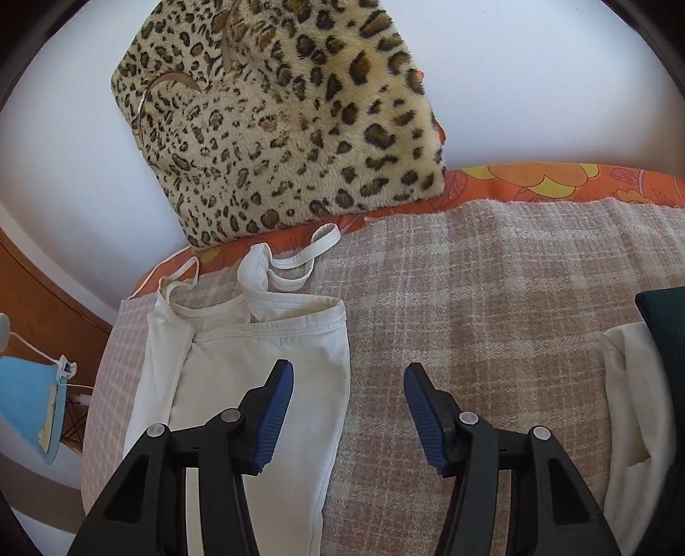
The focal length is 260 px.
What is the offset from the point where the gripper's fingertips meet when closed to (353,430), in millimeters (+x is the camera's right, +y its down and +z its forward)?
(4, 39, 3)

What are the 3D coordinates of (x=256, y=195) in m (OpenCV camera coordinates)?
(-0.095, -0.107, 0.255)

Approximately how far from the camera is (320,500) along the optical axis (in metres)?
0.113

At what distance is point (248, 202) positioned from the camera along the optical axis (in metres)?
0.263

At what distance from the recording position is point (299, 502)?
119 mm

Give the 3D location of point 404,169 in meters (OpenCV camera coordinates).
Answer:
(0.048, -0.102, 0.191)

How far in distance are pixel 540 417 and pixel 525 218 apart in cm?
13.1

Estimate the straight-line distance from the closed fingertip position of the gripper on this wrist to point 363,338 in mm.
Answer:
33

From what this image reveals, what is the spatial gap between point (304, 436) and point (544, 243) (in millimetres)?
197

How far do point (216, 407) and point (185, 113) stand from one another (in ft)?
1.035

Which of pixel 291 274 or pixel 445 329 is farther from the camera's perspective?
pixel 291 274

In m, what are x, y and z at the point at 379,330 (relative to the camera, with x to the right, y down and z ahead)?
(0.020, 0.021, 0.156)

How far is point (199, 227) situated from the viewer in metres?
0.315

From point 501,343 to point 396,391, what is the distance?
6.3 cm

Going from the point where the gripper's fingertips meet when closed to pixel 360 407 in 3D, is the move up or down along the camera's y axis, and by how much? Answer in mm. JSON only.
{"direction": "down", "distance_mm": 27}

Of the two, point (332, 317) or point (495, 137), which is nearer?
point (332, 317)

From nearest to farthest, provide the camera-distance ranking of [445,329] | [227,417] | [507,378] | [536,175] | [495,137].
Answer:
[227,417] < [507,378] < [445,329] < [536,175] < [495,137]

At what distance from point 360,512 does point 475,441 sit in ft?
0.296

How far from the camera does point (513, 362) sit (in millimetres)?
113

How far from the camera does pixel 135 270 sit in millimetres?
637

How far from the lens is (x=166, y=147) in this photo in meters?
0.241

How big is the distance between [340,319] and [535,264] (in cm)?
12.6

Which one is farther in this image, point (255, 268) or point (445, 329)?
point (255, 268)

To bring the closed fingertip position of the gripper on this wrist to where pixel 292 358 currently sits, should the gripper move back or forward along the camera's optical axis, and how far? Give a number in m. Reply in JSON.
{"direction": "forward", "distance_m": 0.035}

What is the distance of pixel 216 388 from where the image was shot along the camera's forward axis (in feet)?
0.591

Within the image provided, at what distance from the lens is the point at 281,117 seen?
198mm

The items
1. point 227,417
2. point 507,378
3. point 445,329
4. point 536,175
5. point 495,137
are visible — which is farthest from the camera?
point 495,137
